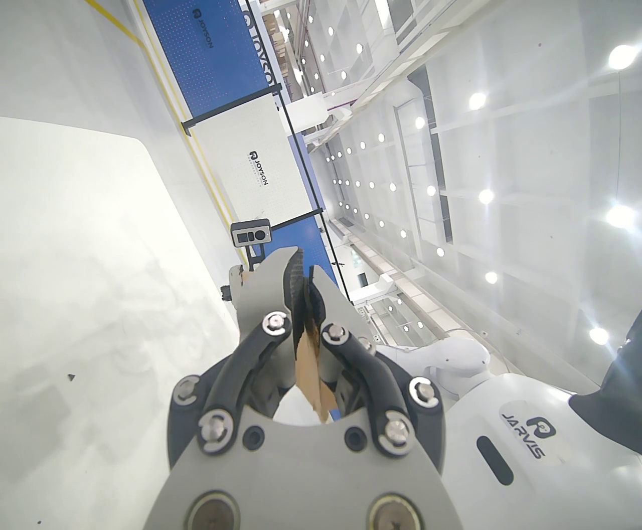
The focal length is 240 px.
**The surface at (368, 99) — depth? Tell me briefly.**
5.68 m or so.

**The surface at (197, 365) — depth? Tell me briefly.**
0.48 m or so.

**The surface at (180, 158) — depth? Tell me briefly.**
2.33 m or so.

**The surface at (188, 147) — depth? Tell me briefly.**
2.65 m or so.

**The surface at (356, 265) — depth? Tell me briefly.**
7.82 m or so.

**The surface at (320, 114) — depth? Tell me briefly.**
5.65 m or so.

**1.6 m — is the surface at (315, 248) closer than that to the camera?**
no

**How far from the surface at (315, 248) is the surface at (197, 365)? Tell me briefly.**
I'd say 2.90 m.

